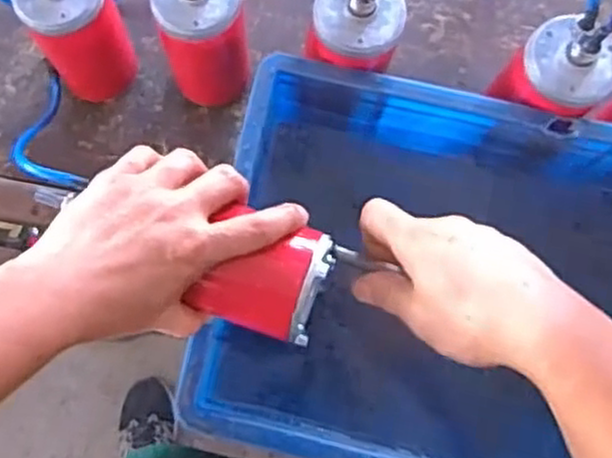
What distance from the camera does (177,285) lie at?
0.43 metres

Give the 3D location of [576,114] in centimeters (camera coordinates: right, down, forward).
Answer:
(21.7, -9.4, 57.9)

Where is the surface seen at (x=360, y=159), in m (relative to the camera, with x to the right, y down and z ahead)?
(0.049, -0.065, 0.644)

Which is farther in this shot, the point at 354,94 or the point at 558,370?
the point at 354,94

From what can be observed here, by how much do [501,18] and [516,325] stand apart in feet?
1.54

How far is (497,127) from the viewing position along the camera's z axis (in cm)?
57.9

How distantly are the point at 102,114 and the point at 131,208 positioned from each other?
31.6 cm

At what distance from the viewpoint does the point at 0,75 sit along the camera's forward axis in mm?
698

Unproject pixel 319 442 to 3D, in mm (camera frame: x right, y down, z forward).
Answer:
(8, 146, 513)

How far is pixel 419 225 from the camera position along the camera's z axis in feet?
1.47

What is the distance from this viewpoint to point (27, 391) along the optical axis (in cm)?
137.3

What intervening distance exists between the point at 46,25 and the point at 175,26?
0.10m

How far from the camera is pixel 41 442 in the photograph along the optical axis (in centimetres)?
139.5

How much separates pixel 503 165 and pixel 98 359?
1034 mm

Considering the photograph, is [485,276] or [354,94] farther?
[354,94]

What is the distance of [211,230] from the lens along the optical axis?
441mm

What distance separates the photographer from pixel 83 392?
1420 mm

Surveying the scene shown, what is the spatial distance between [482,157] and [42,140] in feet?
1.40

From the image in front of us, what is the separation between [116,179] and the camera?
1.458 feet

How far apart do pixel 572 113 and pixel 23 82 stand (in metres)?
0.52
